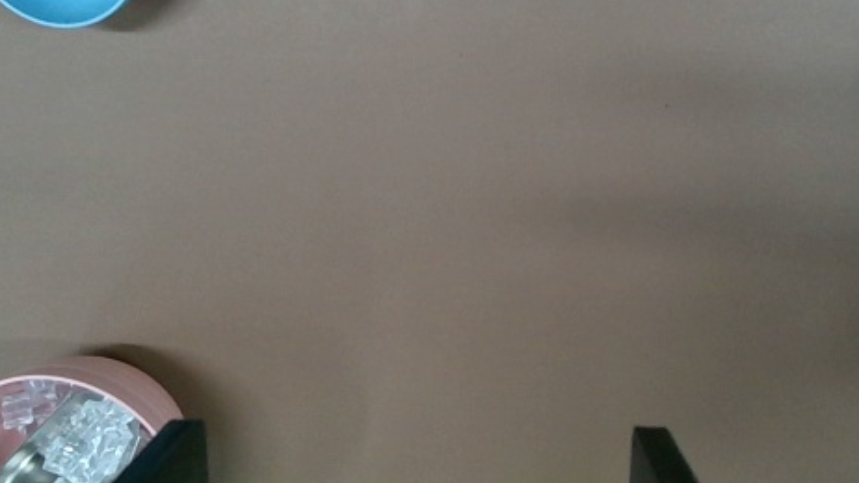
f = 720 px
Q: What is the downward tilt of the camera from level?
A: 70°
